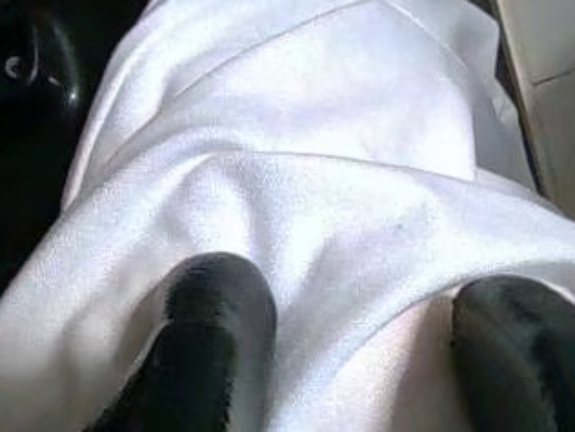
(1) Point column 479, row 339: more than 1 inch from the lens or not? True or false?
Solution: true
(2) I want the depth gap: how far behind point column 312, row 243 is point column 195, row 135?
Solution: 0.8 inches
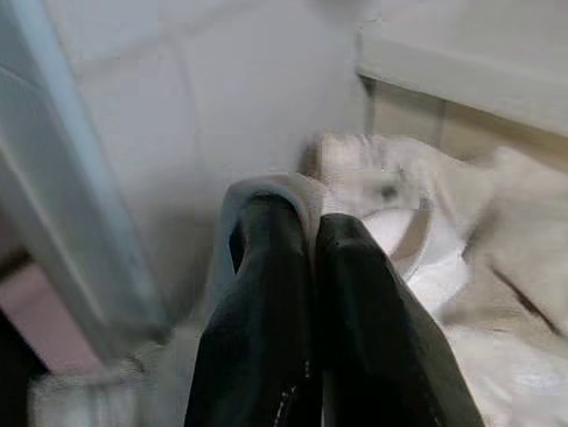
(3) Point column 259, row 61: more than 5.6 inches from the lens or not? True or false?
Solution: true
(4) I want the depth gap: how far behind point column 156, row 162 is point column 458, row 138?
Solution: 4.4 inches
